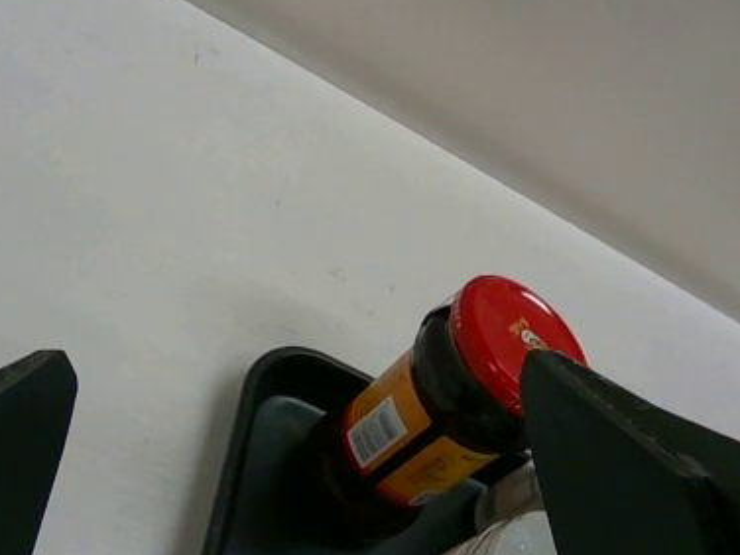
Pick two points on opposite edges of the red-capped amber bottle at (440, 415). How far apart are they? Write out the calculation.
Physical size: about 15.2 cm
Opposite edges: (317, 535), (550, 309)
Apparent size = sqrt((550 - 317)^2 + (535 - 309)^2) = 325 px
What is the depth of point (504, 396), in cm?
28.0
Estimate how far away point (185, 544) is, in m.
0.323
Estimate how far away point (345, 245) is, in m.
0.505
